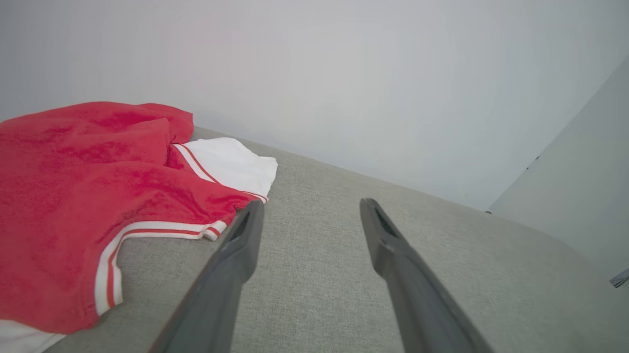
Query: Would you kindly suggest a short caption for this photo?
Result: Robot gripper near crumpled red fabric
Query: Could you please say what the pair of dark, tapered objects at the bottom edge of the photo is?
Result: The gripper's fingers
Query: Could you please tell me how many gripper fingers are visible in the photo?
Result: There are two gripper fingers visible.
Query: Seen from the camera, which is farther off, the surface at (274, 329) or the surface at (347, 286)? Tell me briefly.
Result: Looks like the surface at (347, 286).
